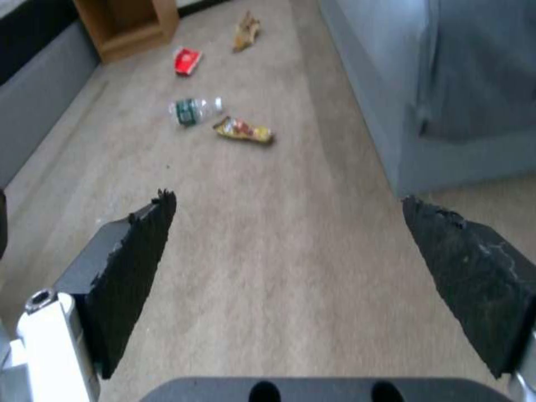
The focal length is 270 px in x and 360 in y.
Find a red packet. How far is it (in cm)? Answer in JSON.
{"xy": [187, 57], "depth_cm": 118.3}
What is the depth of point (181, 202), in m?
0.703
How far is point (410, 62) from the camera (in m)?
0.364
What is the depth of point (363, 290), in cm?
45.9
